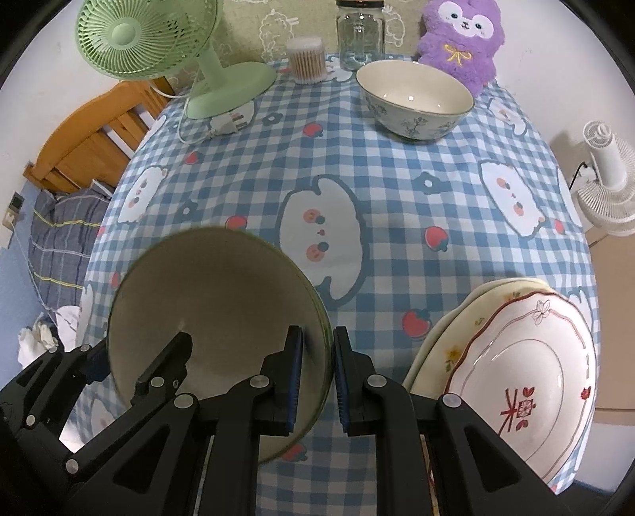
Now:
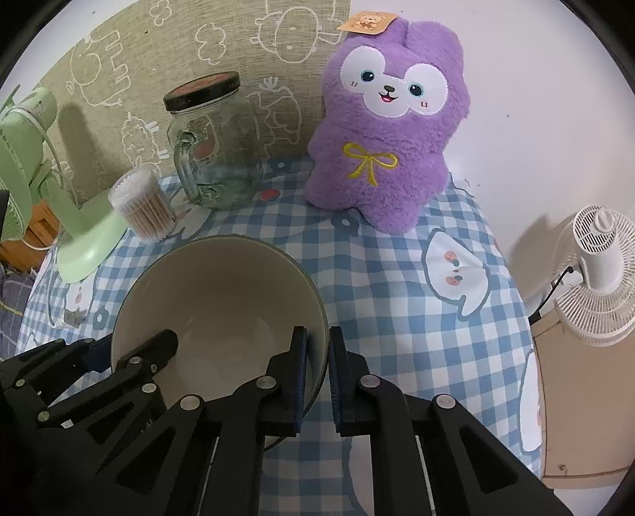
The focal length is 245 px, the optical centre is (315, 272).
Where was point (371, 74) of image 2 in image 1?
[456, 15]
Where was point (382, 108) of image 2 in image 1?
[463, 31]
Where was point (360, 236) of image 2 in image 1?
hidden
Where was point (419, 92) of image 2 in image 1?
[479, 27]
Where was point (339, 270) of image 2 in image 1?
hidden
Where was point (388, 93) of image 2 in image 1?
[465, 25]
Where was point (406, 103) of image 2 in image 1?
[474, 31]
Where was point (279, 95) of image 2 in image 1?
[392, 16]
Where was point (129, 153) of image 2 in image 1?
[264, 38]
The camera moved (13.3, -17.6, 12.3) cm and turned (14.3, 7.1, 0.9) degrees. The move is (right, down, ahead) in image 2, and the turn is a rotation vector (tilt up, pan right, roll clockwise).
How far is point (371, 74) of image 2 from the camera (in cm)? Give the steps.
Same point in image 1: (456, 15)
Lens distortion: too large to triangulate
Estimated depth ≈ 14.2 cm
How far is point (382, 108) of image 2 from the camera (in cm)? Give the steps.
Same point in image 1: (463, 31)
Lens distortion: too large to triangulate
Estimated depth ≈ 15.2 cm
